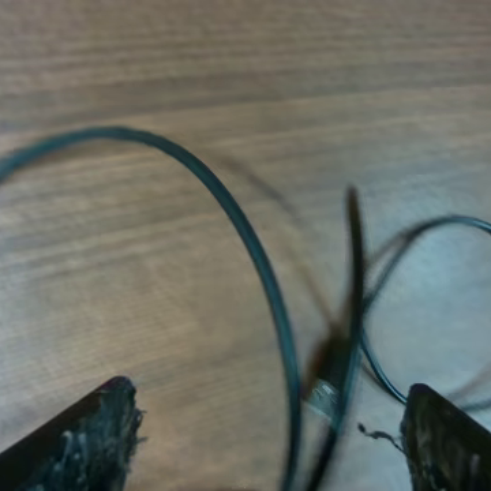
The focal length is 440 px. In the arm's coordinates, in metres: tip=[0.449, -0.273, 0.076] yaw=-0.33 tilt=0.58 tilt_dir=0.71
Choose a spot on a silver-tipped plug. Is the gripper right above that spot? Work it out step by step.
Silver-tipped plug: pixel (326, 393)
Going straight down, the gripper lands at: (205, 338)
Offset right in the picture ≈ 0.053 m
Offset up in the picture ≈ -0.026 m
Picture right, in the arm's axes = (cos(yaw), sin(yaw)) = (cos(-0.33), sin(-0.33)) = (0.946, -0.324)
Picture up, in the arm's axes = (-sin(yaw), cos(yaw)) = (0.324, 0.946)
Move = offset right × picture right + offset up × picture up = 0.053 × (0.946, -0.324) + (-0.026) × (0.324, 0.946) = (0.042, -0.042) m
Target = tip + move = (0.449, -0.273) + (0.042, -0.042) = (0.491, -0.315) m
Length of the move = √(0.042² + (-0.042)²) = 0.059 m
Lined up (within 0.02 m)? 0.059 ≥ 0.02, so no
